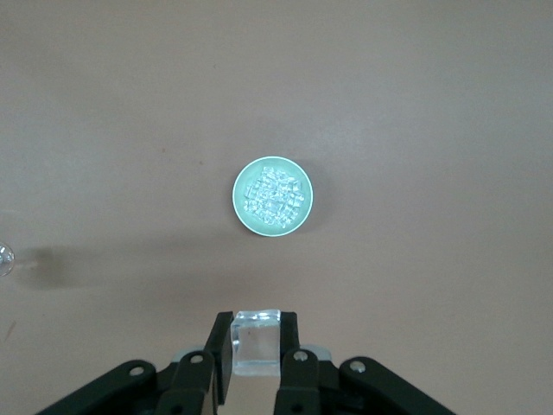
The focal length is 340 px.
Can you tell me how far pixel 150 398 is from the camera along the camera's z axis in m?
0.107

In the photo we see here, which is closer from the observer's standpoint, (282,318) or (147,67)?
(282,318)

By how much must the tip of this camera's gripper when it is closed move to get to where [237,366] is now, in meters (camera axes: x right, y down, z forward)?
(-0.008, 0.012, -0.013)

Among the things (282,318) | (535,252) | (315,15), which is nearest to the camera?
(282,318)

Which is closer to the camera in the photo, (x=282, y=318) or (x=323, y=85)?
(x=282, y=318)

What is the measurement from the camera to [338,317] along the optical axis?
0.634 meters

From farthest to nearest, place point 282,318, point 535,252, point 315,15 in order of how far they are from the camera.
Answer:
point 535,252
point 315,15
point 282,318

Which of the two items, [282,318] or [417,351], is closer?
[282,318]

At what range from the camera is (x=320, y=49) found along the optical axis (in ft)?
1.923

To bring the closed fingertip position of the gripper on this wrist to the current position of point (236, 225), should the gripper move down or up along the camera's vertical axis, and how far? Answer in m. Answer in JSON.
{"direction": "up", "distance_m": 0.030}

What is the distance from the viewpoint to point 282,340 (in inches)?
5.16

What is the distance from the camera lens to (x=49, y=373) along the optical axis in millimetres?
647

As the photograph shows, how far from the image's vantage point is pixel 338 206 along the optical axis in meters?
0.613

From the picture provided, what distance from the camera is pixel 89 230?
0.619m

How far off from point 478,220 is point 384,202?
0.178 m

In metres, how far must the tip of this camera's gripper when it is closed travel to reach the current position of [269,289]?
0.474

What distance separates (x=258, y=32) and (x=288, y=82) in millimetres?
100

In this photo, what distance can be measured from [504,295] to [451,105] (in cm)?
37.0

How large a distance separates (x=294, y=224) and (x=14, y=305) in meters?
0.558

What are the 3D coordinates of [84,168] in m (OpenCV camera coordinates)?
(-0.356, -0.075, 0.608)

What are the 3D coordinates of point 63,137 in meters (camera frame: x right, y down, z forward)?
(-0.391, -0.129, 0.602)

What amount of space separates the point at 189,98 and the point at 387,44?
1.190ft

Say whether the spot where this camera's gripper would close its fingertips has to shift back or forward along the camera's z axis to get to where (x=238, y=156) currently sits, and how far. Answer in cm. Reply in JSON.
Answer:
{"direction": "forward", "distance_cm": 44.1}

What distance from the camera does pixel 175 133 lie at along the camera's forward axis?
1.973ft

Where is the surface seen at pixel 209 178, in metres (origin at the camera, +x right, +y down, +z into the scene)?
(-0.125, -0.055, 0.609)

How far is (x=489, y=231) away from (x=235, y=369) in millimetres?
622

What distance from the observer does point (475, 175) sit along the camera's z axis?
0.607 metres
